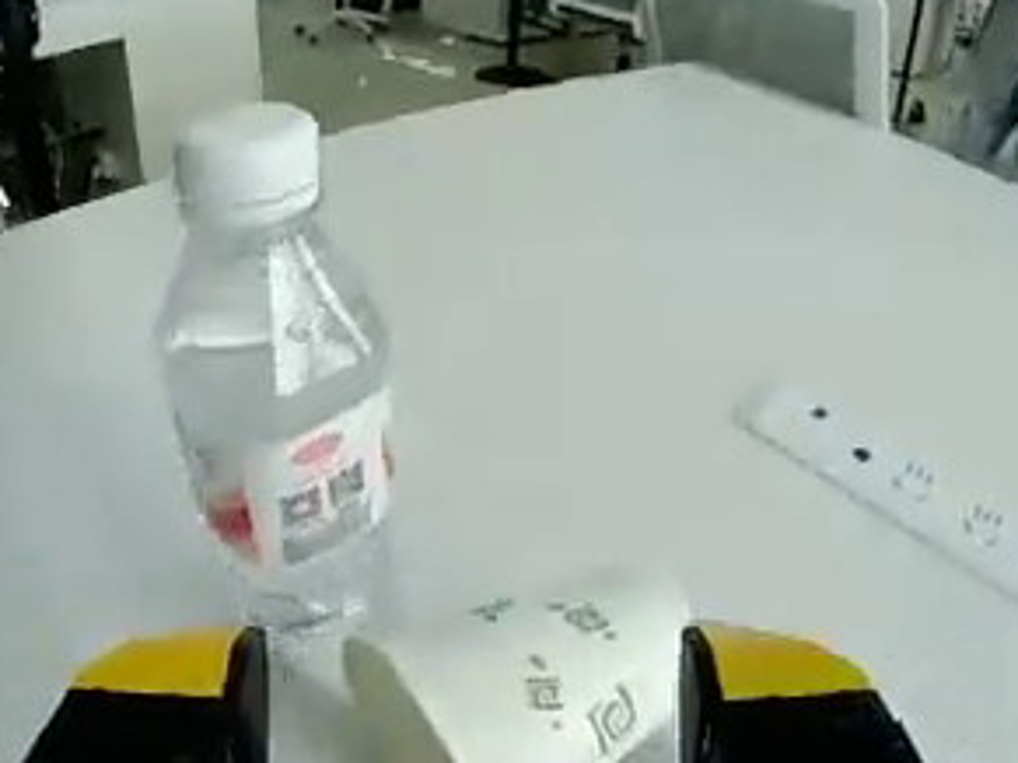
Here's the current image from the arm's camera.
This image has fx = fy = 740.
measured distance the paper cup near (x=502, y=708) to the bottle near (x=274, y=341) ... 10 cm
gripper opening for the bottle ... 6 cm
